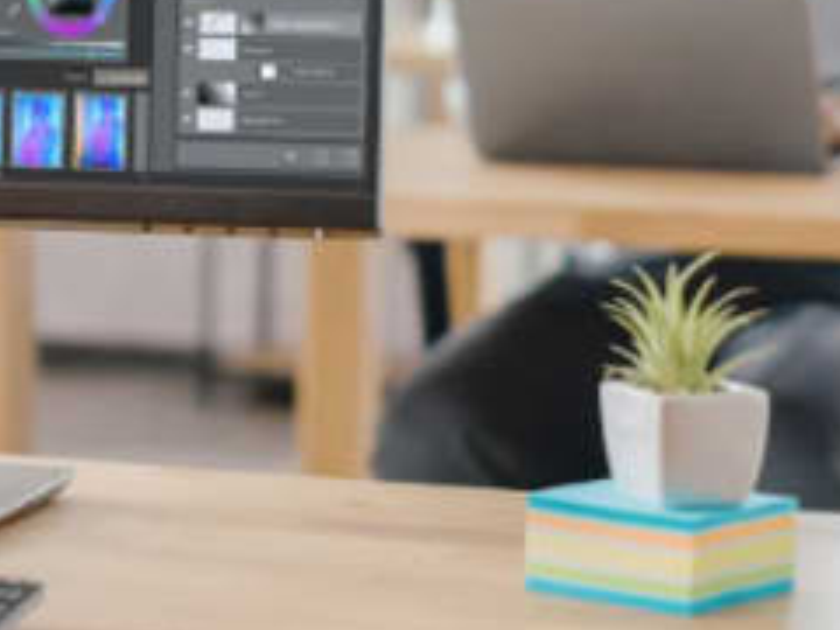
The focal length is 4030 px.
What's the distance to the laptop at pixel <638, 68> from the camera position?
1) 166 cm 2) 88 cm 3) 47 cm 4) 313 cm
4
